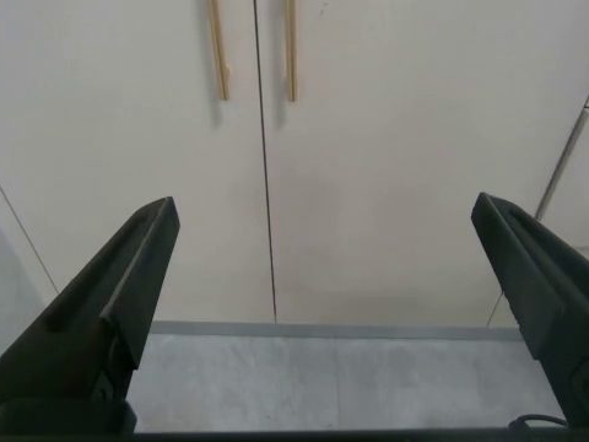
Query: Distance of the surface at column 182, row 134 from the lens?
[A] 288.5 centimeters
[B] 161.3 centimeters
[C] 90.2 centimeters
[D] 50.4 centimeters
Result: [D]
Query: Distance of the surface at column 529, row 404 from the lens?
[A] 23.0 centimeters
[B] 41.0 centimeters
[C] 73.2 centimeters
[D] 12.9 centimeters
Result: [C]
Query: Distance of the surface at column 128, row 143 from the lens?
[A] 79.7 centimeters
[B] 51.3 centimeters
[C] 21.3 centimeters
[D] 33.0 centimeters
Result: [B]
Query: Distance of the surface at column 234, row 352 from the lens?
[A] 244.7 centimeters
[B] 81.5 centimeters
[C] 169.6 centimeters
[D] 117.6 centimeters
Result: [B]
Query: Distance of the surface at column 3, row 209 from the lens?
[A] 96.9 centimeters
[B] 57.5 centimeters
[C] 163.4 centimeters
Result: [B]
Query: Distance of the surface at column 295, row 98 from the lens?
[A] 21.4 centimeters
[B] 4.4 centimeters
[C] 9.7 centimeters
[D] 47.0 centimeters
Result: [D]
